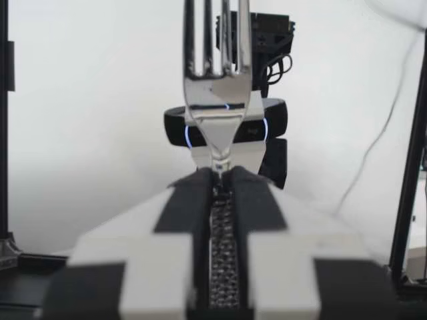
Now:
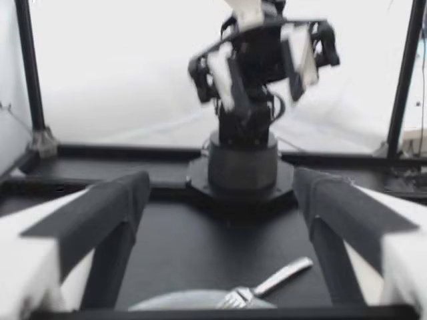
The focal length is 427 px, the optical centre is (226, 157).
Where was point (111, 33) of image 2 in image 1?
[93, 135]
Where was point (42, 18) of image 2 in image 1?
[20, 117]
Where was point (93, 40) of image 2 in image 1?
[73, 142]
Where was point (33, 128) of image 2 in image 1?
out of view
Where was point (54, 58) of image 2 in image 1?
[28, 159]
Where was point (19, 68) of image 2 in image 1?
out of view
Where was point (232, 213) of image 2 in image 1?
out of view
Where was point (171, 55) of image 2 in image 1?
[157, 161]
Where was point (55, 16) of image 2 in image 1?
[34, 116]
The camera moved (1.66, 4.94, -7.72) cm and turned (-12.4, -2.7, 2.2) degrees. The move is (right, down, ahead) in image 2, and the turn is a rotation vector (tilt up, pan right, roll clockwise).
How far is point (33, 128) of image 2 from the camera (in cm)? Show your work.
Same point in image 1: out of view, so can't triangulate
Depth by eye ~ 88.1 cm
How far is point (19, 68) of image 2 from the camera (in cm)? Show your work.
Same point in image 1: out of view, so can't triangulate
Depth by eye ~ 82.5 cm
